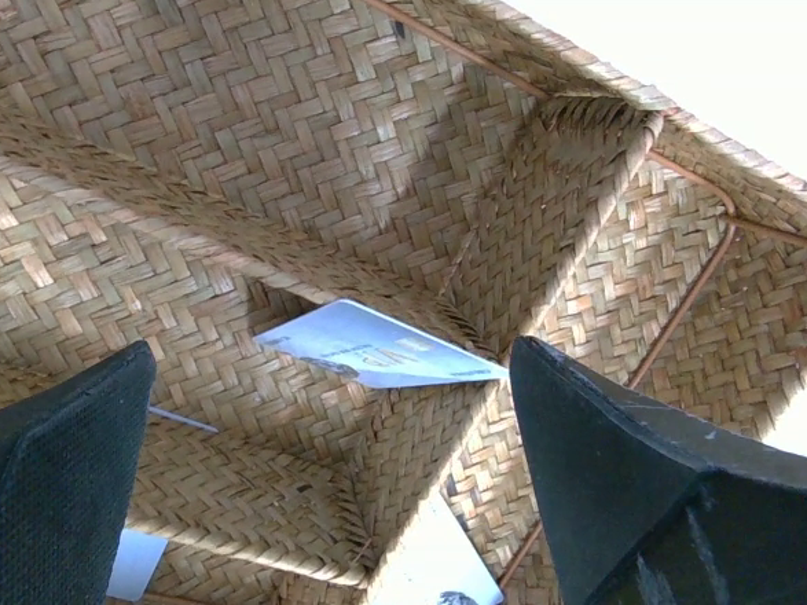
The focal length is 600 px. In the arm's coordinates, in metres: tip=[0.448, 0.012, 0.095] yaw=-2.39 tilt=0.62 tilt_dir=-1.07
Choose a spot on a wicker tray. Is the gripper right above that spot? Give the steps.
Wicker tray: at (161, 143)
Spot straight below the gripper: (324, 328)
Gap right in the image ≈ -0.045 m
Gap up in the image ≈ 0.048 m
Image right, in the arm's axes = (cos(yaw), sin(yaw)) = (cos(-2.39), sin(-2.39)) = (-0.731, -0.683)
Image up, in the arm's axes = (-sin(yaw), cos(yaw)) = (0.683, -0.731)
Move = gap right · image right + gap up · image up = -0.045 · (-0.731, -0.683) + 0.048 · (0.683, -0.731) = (0.066, -0.004) m
Target = tip + move = (0.448, 0.012) + (0.066, -0.004) = (0.514, 0.008) m
Distance to move = √(0.066² + (-0.004)²) = 0.066 m
Lined up (within 0.02 m)? 0.066 ≥ 0.02, so no
